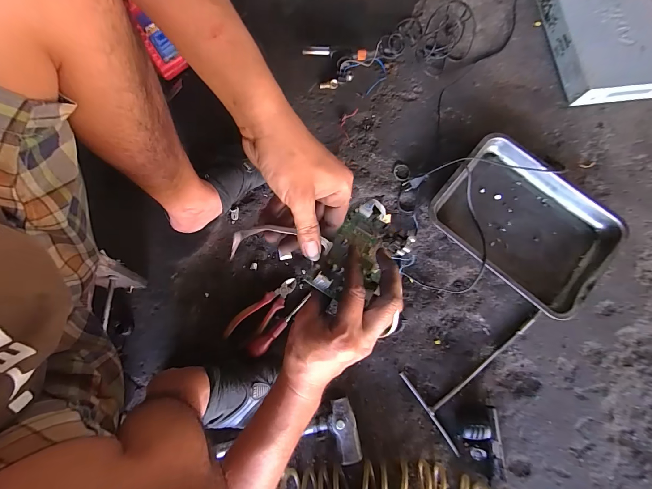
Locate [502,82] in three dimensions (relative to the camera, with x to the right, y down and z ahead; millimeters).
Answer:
(426, -392, 743)

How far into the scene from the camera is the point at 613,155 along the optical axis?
2.354 feet

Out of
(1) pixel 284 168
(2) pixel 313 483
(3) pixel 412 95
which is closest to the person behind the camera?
(1) pixel 284 168

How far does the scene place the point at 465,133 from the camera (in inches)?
28.24

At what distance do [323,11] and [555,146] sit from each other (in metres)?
0.664

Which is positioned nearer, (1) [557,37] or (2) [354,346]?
(2) [354,346]

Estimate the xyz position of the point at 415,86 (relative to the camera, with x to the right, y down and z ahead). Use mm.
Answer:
(211, -377, 727)

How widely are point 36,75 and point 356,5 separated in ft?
2.541

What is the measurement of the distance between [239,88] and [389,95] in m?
0.571

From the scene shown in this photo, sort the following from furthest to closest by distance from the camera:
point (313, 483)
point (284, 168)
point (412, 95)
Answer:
point (412, 95), point (313, 483), point (284, 168)

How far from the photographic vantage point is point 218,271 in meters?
0.649

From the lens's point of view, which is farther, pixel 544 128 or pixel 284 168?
pixel 544 128

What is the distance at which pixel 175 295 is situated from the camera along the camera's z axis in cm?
62.8

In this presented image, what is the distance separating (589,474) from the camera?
0.587 metres

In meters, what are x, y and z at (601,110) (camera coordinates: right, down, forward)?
(0.656, -0.320, 0.738)

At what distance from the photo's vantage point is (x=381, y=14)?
0.750 meters

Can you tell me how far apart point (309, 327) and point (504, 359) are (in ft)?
1.692

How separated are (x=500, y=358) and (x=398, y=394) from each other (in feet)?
0.728

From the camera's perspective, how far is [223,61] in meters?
0.242

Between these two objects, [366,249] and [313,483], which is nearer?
[366,249]

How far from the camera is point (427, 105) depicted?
2.371 feet

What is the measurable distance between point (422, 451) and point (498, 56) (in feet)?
2.953

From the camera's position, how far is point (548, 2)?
75.4cm
